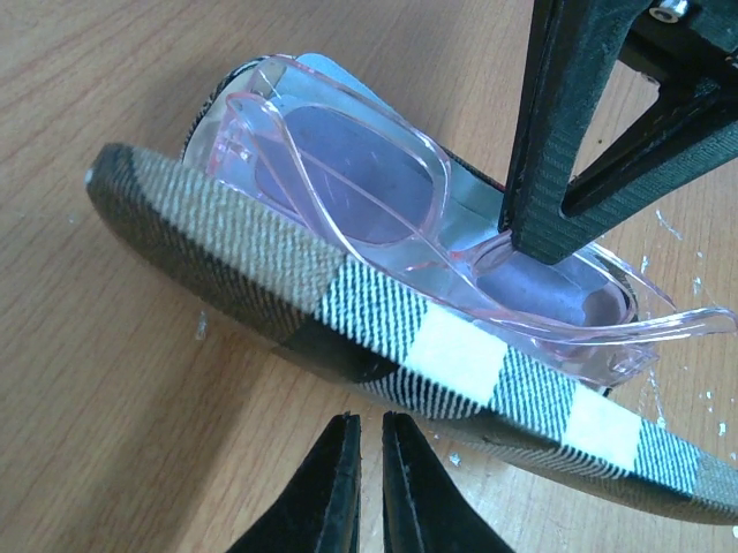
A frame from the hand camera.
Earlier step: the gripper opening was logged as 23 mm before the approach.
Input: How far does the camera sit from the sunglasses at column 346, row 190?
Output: 13.4 centimeters
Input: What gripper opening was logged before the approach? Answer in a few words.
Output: 23 mm
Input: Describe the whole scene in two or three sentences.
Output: An open case with a checkered exterior and a light blue lining sits on a wood-grain surface, with a pair of clear pinkish glasses in it. A black gripper part reaches in from the upper right and meets the glasses. Two dark, pointed fingertips are visible at the bottom edge.
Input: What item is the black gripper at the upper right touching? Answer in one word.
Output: Glasses
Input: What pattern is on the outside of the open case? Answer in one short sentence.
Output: It has a black and white checked pattern.
